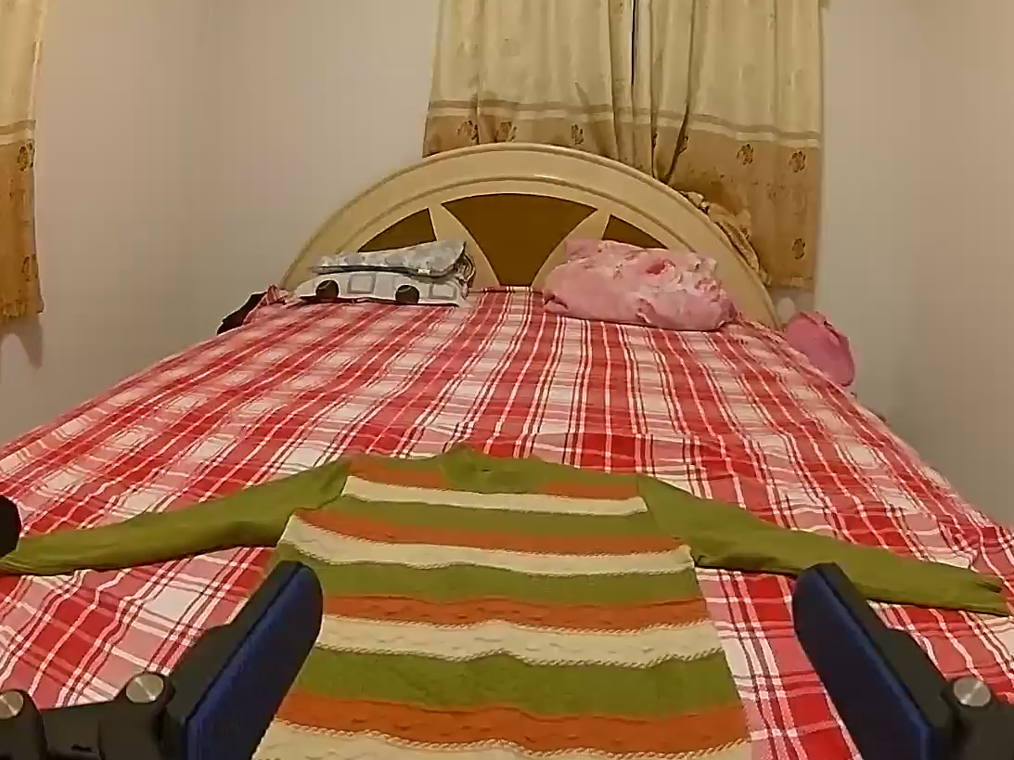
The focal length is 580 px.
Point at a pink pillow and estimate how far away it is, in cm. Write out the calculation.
Pixel: (603, 281)
Endpoints: (550, 274), (728, 295)
Span in the image = √((728 - 550)² + (295 - 274)²) = 179 px
Real span ≈ 56.4 cm
Distance = focal length × real span / span in the image = 580 × 56.4 / 179 = 182.7 cm
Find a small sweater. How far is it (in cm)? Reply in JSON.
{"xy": [510, 716], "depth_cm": 35.3}
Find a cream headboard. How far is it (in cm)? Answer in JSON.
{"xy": [510, 201], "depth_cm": 198.6}
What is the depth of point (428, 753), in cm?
31.8
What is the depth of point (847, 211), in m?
1.91
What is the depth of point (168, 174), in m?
1.81
